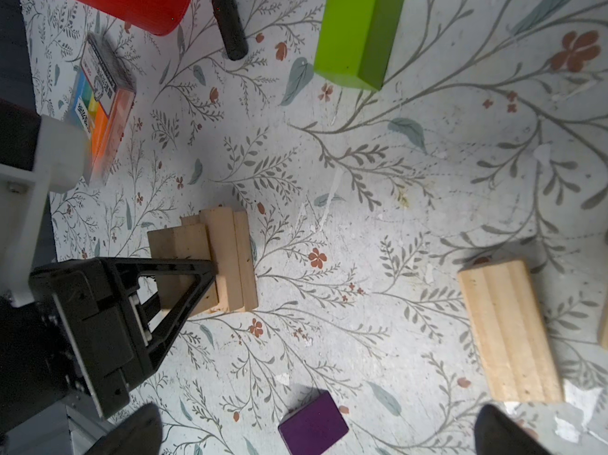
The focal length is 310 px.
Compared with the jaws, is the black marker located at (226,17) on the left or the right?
I'd say left.
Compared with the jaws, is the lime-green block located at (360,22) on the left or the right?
I'd say right.
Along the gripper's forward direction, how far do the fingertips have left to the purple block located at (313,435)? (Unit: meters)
That'd be 0.076 meters.
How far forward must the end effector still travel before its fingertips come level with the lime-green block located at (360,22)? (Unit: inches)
Approx. 4.8 inches.
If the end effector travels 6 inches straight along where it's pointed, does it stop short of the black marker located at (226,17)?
yes
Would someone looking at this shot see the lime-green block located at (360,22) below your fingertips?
No.
